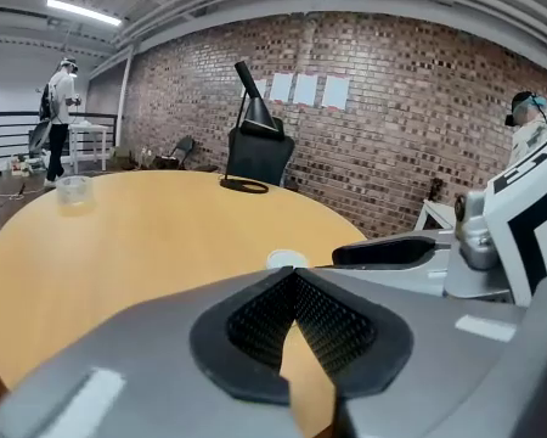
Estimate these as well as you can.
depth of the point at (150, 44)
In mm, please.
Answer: The camera is 2346 mm from the point at (150, 44).
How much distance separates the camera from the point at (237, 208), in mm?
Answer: Roughly 592 mm from the viewpoint.
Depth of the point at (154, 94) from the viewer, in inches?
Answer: Looks like 100.5 in.
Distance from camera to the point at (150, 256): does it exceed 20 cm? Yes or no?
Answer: Yes.
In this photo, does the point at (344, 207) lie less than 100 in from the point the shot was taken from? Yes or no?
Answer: Yes.
